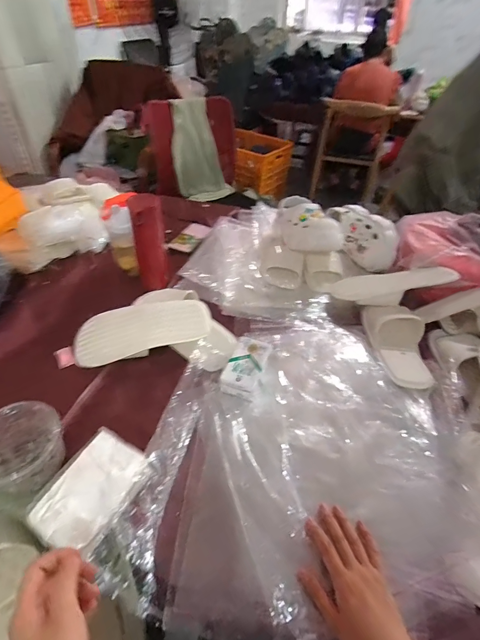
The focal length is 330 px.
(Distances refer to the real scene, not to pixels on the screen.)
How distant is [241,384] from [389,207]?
1160 millimetres

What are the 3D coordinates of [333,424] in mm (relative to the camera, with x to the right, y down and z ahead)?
(154, 171, 545)

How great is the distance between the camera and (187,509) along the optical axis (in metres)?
0.46

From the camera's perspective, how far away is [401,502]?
0.47 m

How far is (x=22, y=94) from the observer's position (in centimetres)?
146.0

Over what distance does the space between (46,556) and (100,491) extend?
100mm

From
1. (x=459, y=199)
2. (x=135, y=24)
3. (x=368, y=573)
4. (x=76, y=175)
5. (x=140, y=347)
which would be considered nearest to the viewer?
(x=368, y=573)

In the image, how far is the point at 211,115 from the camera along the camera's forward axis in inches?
61.31

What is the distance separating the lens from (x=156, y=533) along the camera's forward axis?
0.44 meters

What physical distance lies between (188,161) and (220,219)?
630 millimetres

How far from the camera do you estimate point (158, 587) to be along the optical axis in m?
0.40

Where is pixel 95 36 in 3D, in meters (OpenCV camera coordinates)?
(-0.880, -1.729, 2.027)

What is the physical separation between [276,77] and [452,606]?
2607 millimetres

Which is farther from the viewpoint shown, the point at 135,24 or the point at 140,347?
the point at 135,24

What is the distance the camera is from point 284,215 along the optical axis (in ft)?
2.79

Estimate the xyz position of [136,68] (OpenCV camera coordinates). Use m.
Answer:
(-0.512, -1.242, 1.644)

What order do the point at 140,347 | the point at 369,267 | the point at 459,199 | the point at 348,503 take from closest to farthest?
the point at 348,503 < the point at 140,347 < the point at 369,267 < the point at 459,199

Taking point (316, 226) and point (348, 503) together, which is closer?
point (348, 503)

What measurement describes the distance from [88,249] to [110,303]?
0.762 feet

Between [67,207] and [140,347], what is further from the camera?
[67,207]

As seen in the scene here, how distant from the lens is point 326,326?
27.64 inches

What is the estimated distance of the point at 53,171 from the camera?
1646 mm

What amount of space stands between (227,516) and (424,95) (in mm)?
2544
